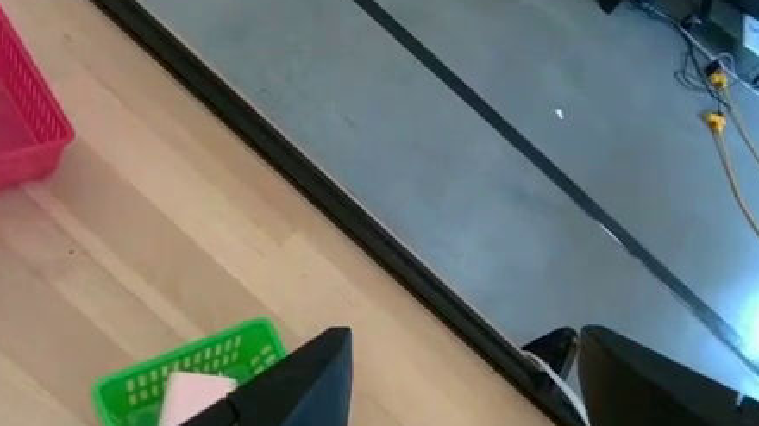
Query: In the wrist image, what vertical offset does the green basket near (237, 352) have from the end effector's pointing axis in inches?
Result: In the gripper's frame, the green basket's up/down displacement from the approach line is 5.5 in down.
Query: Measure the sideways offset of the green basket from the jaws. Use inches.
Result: The side-to-side move that centers the gripper on the green basket is 5.4 in to the left.
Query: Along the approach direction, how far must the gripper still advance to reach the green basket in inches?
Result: Depth-wise, along the approach, the green basket lies in front of the fingers by 9.4 in.
